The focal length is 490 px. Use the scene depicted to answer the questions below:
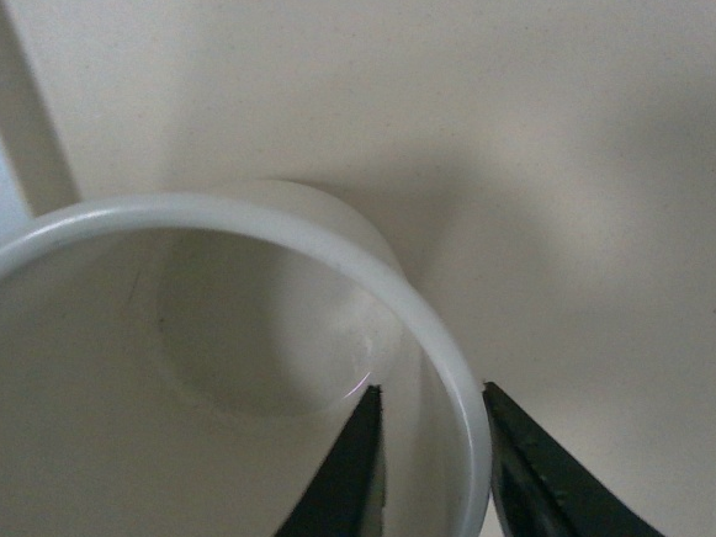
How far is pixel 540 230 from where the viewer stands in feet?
0.533

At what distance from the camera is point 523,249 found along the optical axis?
6.43 inches

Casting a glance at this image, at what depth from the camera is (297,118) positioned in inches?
5.87

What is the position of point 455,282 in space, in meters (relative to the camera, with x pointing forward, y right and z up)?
(0.164, 0.033, -0.005)

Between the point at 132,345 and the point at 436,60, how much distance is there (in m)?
0.123

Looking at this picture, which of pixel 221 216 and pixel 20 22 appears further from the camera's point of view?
pixel 20 22

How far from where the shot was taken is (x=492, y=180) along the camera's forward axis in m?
0.157

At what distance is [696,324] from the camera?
172 millimetres

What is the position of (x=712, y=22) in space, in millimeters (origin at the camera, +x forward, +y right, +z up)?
(152, 111, 77)

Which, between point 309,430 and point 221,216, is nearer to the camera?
point 221,216

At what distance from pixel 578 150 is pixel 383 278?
0.380 ft

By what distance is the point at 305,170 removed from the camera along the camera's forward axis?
0.500 feet

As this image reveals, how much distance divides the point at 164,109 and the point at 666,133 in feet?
0.518

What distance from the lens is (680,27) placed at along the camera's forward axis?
0.152 metres

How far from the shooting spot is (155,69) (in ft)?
0.472

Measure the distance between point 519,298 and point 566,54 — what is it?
0.079 meters

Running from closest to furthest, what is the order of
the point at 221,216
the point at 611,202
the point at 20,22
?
the point at 221,216 → the point at 20,22 → the point at 611,202

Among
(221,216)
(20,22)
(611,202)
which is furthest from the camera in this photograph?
(611,202)

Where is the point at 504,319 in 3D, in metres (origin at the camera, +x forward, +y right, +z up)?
(0.168, 0.051, -0.018)

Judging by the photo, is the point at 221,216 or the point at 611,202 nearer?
the point at 221,216

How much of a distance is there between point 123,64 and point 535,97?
0.404 ft

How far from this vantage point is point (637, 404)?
179 mm

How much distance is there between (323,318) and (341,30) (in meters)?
0.087
